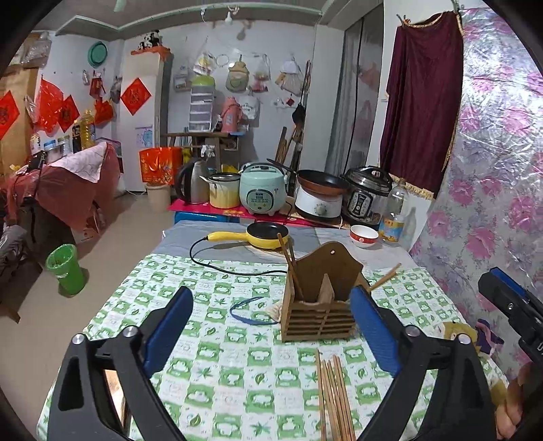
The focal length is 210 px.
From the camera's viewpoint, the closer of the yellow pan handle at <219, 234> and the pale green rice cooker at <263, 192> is the yellow pan handle.
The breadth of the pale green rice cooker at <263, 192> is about 0.20 m.
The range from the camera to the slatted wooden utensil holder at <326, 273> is 0.37 m.
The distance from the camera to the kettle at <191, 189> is 0.97 m.
